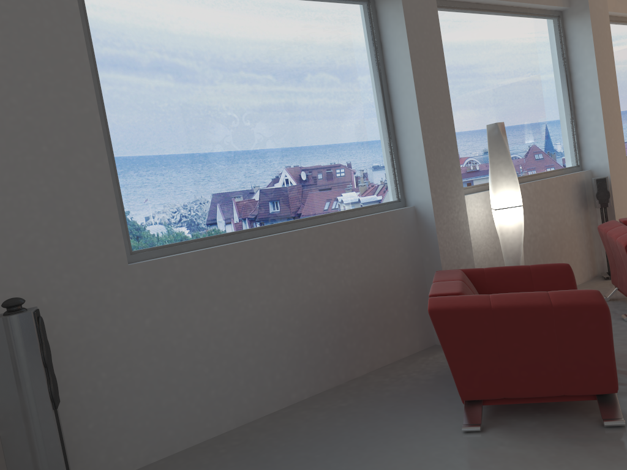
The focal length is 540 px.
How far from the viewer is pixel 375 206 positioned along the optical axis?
4465 mm

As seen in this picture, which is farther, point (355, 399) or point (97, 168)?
point (355, 399)

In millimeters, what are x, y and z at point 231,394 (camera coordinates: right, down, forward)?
(-542, 1050, 3574)

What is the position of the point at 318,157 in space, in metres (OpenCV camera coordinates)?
(0.04, -0.60, 4.18)

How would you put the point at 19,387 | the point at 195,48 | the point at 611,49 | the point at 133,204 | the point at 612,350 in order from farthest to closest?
the point at 611,49 > the point at 195,48 > the point at 133,204 > the point at 612,350 > the point at 19,387

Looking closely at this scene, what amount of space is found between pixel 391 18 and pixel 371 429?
3.15m

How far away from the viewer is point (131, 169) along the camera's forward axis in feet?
11.1

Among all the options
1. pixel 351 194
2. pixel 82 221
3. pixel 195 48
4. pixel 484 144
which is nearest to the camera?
pixel 82 221

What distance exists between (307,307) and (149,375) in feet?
3.91

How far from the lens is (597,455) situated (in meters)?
2.56

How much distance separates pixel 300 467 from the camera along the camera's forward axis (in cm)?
291

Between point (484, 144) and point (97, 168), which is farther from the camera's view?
point (484, 144)

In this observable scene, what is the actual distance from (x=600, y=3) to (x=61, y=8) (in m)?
5.55

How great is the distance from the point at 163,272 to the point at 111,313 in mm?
380

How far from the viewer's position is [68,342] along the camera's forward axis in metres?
3.04

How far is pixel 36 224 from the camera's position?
296 centimetres

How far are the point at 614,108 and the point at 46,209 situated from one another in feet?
19.2

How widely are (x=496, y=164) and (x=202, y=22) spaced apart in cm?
262

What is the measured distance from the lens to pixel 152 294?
3303 millimetres

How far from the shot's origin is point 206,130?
367 cm

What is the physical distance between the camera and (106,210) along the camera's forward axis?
3.17 m

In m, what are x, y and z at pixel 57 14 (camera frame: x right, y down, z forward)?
(-1.44, -1.24, 3.06)
